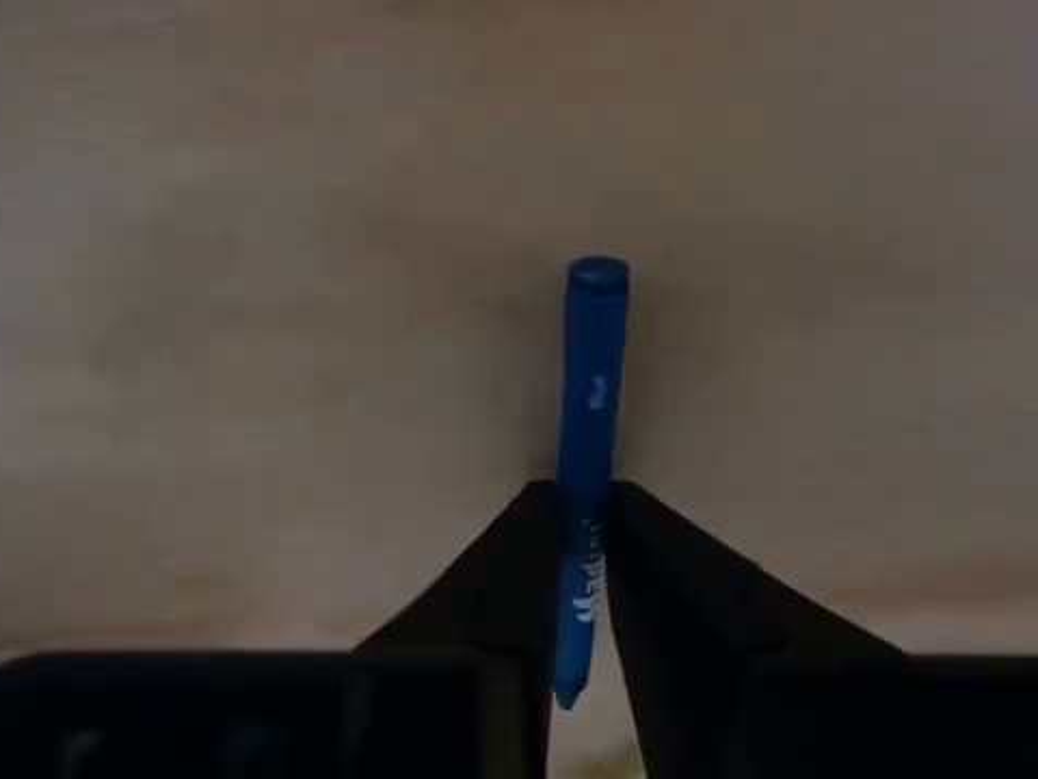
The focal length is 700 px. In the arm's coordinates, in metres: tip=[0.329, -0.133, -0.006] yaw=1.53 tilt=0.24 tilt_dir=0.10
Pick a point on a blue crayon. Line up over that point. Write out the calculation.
Blue crayon: at (589, 412)
Where the gripper would land: (584, 481)
Gap right in the image ~ -0.001 m
Gap up in the image ~ 0.022 m
Image right, in the arm's axes = (cos(yaw), sin(yaw)) = (cos(1.53), sin(1.53)) = (0.041, 0.999)
Image up, in the arm's axes = (-sin(yaw), cos(yaw)) = (-0.999, 0.041)
Move = gap right * image right + gap up * image up = -0.001 * (0.041, 0.999) + 0.022 * (-0.999, 0.041) = (-0.022, 0.000) m
New position = tip + move = (0.329, -0.133) + (-0.022, 0.000) = (0.307, -0.133) m
Length of the move = sqrt((-0.022)**2 + 0.000**2) = 0.022 m
Lined up before moving (within 0.02 m)? 0.022 >= 0.02, so no
